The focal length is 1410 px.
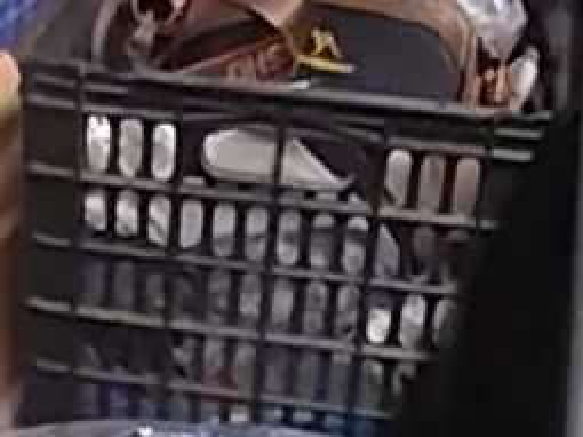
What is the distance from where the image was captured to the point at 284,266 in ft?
2.842

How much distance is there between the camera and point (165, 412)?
919 millimetres

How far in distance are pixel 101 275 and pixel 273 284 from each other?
4.21 inches

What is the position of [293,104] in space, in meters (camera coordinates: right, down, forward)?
(0.001, -0.066, 0.810)

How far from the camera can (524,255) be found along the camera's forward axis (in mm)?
830

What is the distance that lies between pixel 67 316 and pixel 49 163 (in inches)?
4.11

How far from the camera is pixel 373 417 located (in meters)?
0.899

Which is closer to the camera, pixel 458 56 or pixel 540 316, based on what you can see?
pixel 540 316

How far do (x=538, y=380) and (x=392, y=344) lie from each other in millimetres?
92

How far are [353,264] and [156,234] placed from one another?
0.121 meters

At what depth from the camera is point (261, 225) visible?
2.811 ft

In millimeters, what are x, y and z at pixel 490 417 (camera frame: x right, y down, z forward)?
(122, 122, 884)

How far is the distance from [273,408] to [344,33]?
250 mm

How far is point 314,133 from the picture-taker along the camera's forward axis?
2.689ft

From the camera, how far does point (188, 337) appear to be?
88.8cm

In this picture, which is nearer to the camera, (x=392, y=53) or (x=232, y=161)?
(x=232, y=161)

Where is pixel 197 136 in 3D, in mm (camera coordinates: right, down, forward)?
(-55, -49, 831)

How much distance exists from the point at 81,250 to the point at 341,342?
17.2cm

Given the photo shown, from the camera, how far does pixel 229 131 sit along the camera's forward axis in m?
0.825

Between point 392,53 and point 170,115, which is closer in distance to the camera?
point 170,115

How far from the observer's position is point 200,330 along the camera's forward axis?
2.906 feet
